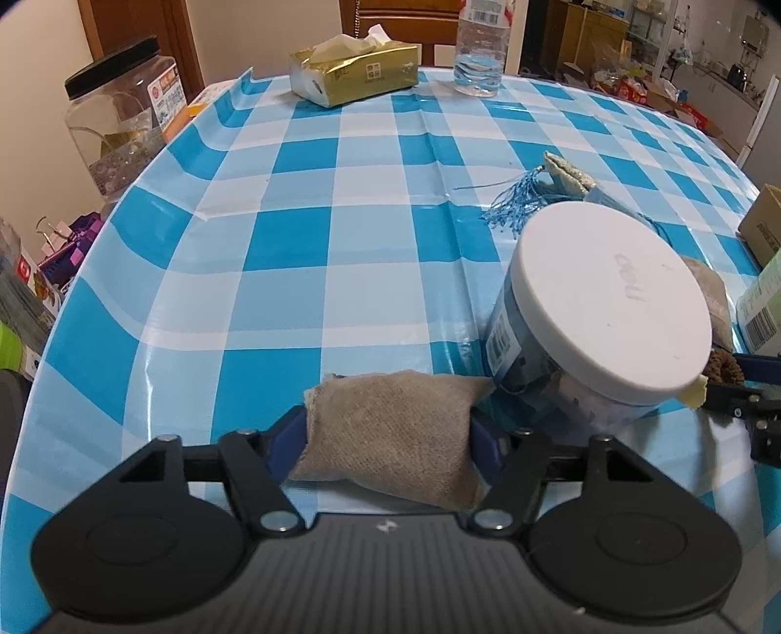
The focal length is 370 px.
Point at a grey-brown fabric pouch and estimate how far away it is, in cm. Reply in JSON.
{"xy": [391, 434], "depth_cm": 13.2}
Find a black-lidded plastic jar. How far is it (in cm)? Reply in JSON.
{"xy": [122, 117], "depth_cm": 20.3}
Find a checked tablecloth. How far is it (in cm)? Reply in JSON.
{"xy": [293, 244], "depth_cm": 22.9}
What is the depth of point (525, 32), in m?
2.633
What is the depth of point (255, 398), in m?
0.171
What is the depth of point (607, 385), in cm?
10.5
